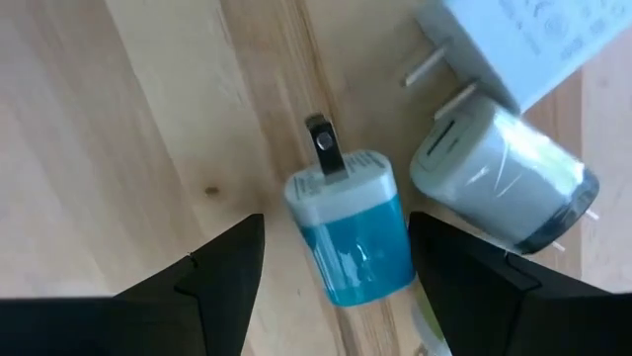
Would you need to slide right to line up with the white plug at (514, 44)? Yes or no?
yes

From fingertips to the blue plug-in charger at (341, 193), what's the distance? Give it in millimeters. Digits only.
33

